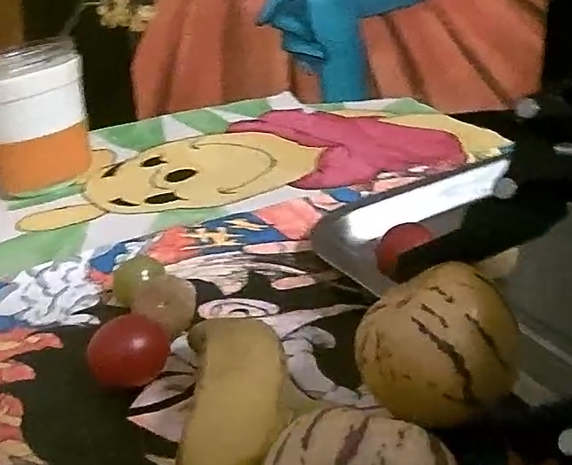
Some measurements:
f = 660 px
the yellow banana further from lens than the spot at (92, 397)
no
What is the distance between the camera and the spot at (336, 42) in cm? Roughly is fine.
83
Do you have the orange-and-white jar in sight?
yes
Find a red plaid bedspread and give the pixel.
not in view
